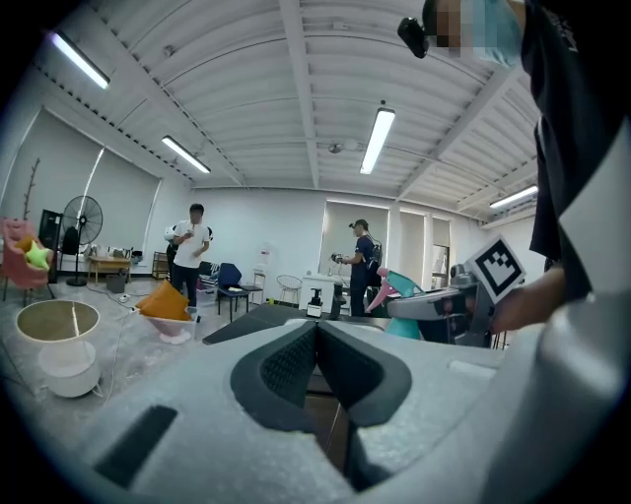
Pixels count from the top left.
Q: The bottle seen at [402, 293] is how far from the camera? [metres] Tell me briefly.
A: Roughly 0.20 metres.
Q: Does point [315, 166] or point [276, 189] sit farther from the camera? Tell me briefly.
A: It's point [276, 189].
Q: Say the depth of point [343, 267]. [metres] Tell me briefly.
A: Somewhere near 3.26 metres.
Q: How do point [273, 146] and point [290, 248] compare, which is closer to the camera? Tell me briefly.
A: Point [273, 146], I think.
